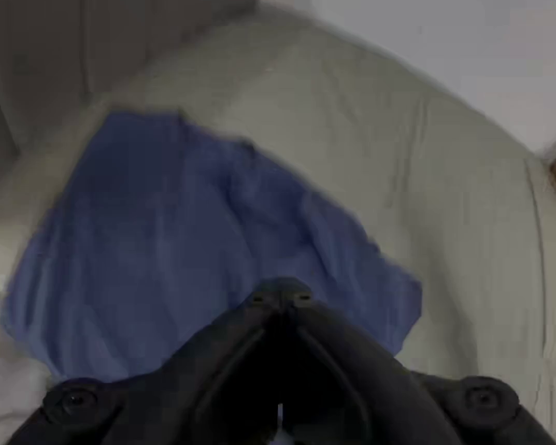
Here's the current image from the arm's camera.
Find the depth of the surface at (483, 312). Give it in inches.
16.3 in

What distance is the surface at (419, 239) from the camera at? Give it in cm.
43.8 cm

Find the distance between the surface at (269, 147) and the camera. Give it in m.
0.427 m

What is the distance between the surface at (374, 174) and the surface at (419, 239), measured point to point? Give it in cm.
13.3 cm

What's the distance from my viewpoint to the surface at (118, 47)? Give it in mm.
406 mm

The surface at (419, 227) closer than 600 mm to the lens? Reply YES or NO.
YES

